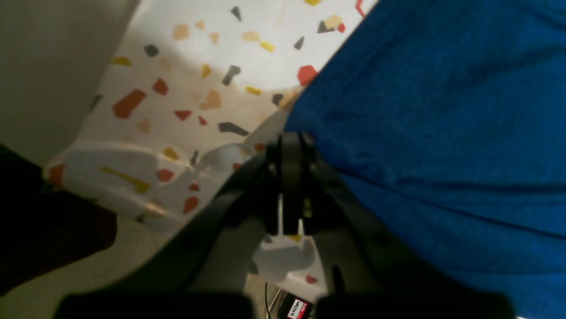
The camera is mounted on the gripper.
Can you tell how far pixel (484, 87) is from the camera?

Approximately 0.170 metres

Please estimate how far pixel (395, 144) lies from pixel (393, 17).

Approximately 0.087 metres

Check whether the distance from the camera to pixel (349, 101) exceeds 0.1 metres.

Yes

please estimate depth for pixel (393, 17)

Approximately 0.164 metres

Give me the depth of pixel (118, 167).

Approximately 0.144 metres

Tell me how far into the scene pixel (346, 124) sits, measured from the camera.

Approximately 0.162 metres

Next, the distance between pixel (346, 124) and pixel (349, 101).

Approximately 0.017 metres

